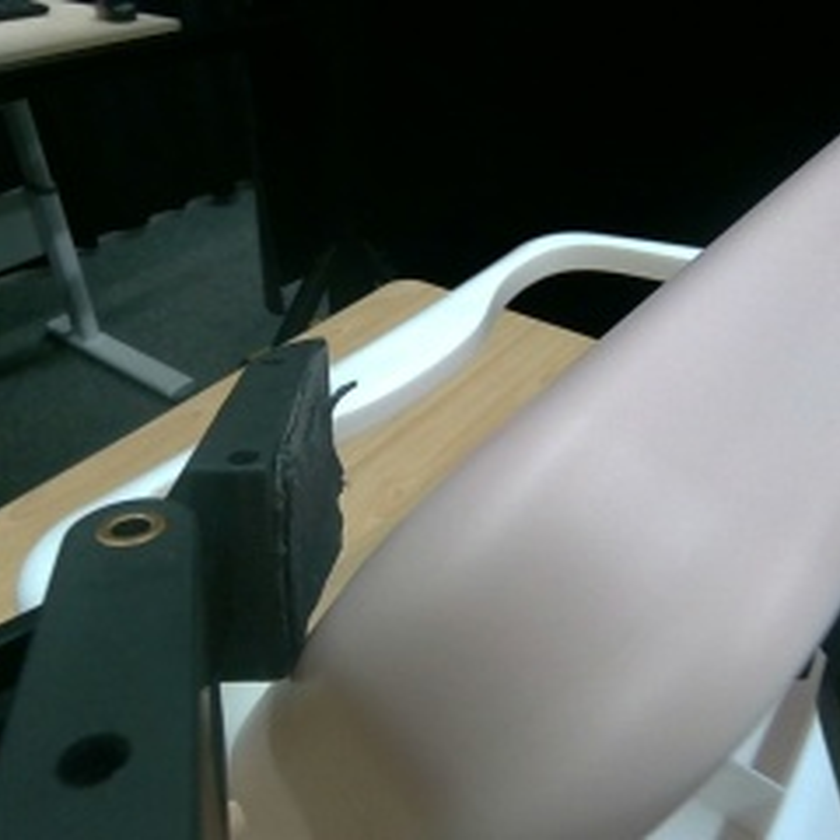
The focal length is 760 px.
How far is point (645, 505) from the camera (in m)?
0.066
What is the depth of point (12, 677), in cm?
7.1
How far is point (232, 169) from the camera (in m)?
2.644
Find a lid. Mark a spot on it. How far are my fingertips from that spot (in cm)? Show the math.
Where the fingertips would meet: pixel (468, 387), depth ≈ 10.8 cm
Lid: pixel (670, 488), depth ≈ 6.7 cm
Forward = object depth - fingertip depth = 6.7 - 10.8 = -4.1 cm
Right of the fingertips ≈ 1.6 cm
Down from the fingertips ≈ 1.1 cm
Distance = √(forward² + right² + down²) = √((-4.1)² + 1.6² + 1.1²) = 4.5 cm
